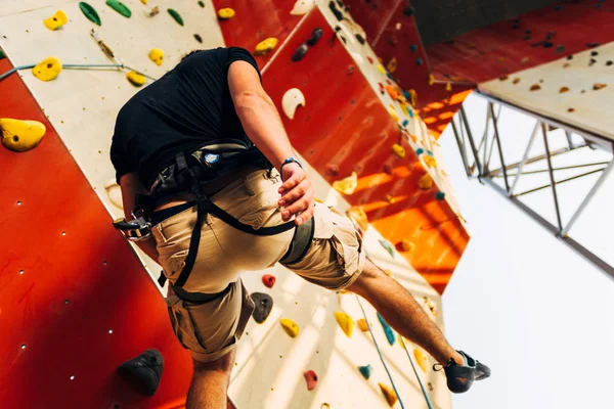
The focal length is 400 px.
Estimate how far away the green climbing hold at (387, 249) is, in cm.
290.4
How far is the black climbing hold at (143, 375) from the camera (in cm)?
149.8
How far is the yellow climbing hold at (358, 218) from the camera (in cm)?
286.1
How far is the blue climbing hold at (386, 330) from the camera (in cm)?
243.9
